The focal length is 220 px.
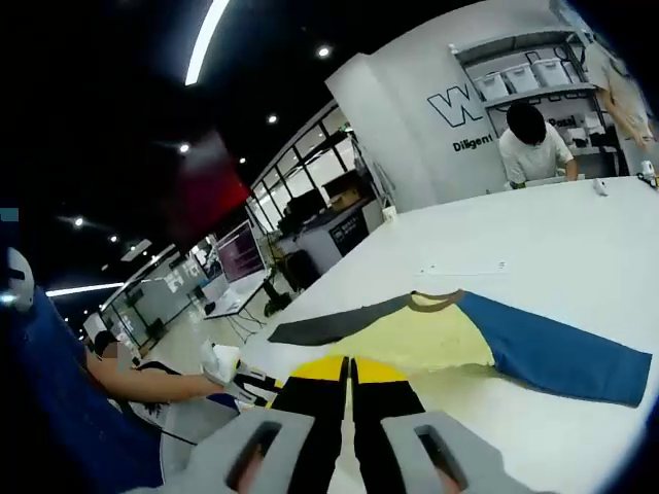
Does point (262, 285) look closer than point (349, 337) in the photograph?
No

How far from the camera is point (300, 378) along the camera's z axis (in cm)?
8.2

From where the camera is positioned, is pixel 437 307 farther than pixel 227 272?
No

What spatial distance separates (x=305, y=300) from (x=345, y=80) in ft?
9.713

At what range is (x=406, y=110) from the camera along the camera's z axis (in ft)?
6.990

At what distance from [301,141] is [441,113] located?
2.793 meters

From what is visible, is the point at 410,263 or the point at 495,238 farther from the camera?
the point at 410,263

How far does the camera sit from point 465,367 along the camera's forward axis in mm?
260

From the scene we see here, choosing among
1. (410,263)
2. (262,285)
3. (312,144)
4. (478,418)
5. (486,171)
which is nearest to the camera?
(478,418)

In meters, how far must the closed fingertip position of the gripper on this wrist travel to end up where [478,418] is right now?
0.236

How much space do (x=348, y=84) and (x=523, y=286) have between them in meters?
3.104

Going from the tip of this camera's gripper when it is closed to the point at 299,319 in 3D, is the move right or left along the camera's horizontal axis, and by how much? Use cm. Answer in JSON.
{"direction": "left", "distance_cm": 14.3}

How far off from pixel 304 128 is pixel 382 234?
11.511 feet

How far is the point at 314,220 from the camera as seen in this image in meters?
2.873

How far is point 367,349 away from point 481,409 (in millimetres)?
267

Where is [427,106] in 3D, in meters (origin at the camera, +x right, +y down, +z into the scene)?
(1.056, -1.811, 1.977)

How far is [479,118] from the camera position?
1.716m

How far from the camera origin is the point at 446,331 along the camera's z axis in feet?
1.149

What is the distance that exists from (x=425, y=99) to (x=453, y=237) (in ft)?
7.594

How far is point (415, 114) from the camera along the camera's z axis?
2.111m

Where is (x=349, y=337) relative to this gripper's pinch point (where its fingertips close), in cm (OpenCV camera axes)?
(1.2, 13.0, 35.3)

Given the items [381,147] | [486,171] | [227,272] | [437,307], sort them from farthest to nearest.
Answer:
1. [381,147]
2. [486,171]
3. [227,272]
4. [437,307]

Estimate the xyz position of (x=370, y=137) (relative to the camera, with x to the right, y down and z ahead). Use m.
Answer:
(0.409, -1.612, 2.572)

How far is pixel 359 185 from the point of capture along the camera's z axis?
289.3 cm

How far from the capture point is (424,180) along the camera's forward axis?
8.195ft

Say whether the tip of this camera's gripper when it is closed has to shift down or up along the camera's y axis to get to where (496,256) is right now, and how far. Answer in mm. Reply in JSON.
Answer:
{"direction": "up", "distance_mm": 57}

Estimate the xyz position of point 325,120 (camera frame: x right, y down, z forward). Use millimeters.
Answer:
(-246, -2454, 3336)
